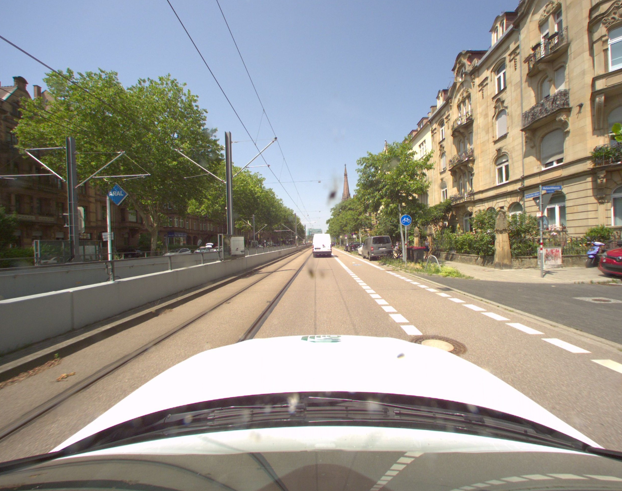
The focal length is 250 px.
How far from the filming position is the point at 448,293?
7207 mm

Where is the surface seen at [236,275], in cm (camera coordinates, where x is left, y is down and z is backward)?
(353, 139, -1183)

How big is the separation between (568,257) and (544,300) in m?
8.13

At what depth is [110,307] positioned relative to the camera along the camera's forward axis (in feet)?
16.8

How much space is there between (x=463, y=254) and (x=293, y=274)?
10335 millimetres

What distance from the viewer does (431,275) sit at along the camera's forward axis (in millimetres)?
10817

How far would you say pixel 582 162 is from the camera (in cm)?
1272

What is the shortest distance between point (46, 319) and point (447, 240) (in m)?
20.1

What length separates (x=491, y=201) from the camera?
20007 millimetres

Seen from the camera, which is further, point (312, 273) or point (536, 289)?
point (312, 273)

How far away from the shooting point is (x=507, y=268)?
11.2 metres

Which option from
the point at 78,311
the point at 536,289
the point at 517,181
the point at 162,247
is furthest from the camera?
the point at 162,247

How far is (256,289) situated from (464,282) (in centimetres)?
755

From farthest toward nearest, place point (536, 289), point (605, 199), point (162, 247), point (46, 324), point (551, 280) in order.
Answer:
point (162, 247) → point (605, 199) → point (551, 280) → point (536, 289) → point (46, 324)

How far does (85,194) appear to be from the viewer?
34.8 m

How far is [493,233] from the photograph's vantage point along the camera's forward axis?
461 inches

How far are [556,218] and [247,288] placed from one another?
18.5m

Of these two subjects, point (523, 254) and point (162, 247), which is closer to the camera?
point (523, 254)

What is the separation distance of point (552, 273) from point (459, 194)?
14.9 metres

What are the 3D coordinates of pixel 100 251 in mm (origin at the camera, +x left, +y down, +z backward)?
(11872, 335, -14238)

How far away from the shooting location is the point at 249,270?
14072 mm

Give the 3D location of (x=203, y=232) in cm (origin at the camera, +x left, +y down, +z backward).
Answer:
(2940, -357, -6808)

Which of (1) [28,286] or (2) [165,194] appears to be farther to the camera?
(2) [165,194]
